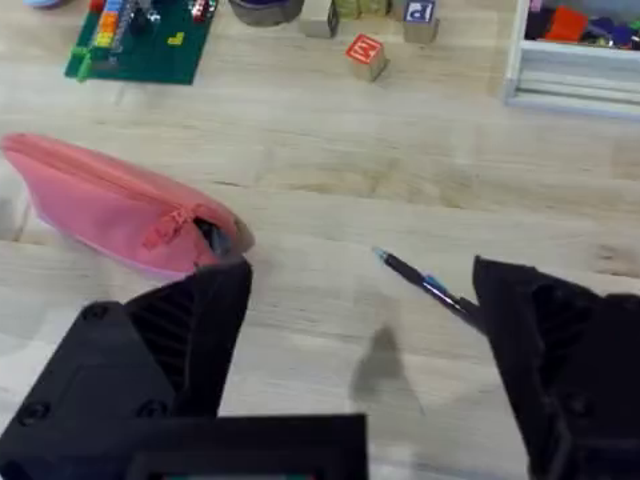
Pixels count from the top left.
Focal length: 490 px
Operator: From the camera, how far is point x=274, y=399?
Robot: The depth is 42.4 centimetres.
Operator: How far off is point x=487, y=207 from whoever took this picture?
Robot: About 43.5 centimetres.
Operator: In terms of distance from the camera, does point x=484, y=398 exceed point x=90, y=404? Write 1 for yes and 0 for no.
Robot: 1
Operator: What distance separates point x=178, y=243 from the camera?
Robot: The depth is 42.0 centimetres.
